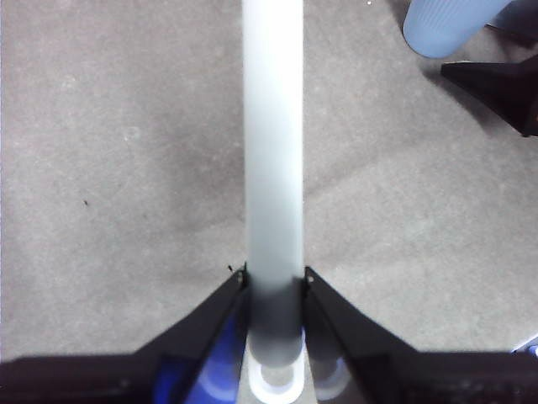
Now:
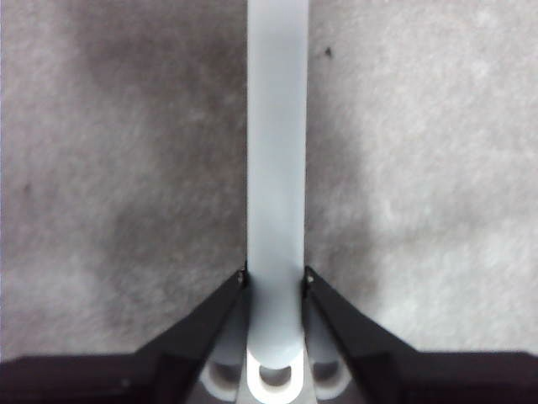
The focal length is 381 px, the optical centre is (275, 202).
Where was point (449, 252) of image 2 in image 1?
[332, 193]
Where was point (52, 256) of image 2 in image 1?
[161, 240]
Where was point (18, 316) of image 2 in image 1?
[154, 267]
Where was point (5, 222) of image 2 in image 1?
[139, 232]
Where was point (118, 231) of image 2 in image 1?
[185, 223]
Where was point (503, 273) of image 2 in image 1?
[361, 195]
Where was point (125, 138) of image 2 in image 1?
[177, 186]
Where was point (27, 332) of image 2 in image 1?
[159, 272]
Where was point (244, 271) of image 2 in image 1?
on the gripper
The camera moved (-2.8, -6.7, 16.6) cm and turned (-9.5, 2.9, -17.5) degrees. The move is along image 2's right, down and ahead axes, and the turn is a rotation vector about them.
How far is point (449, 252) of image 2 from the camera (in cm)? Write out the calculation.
Match in image 1: (332, 193)
Lens distortion: small
With the camera's turn undone = (332, 193) rotated by (9.5, -2.9, 17.5) degrees = (323, 145)
Shift in x = 323 - 449 = -126 px
Pixels from centre = 323 - 275 = 48 px
Depth = (focal length * move right - pixels from centre * move ahead) / shift = (381 * (-2.8) - 48 * 16.6) / (-126) = (-1066.8 - 796.8) / (-126) = -1863.6 / (-126) = 14.8 cm
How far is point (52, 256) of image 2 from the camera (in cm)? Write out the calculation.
Match in image 1: (161, 240)
Lens distortion: small
With the camera's turn undone = (161, 240) rotated by (9.5, -2.9, 17.5) degrees = (143, 138)
Shift in y = 138 - 256 = -118 px
Pixels from centre = 138 - 202 = -64 px
Depth = (focal length * move down - pixels from centre * move ahead) / shift = (381 * (-6.7) - (-64) * 16.6) / (-118) = (-2552.7 - (-1062.4)) / (-118) = -1490.3 / (-118) = 12.6 cm
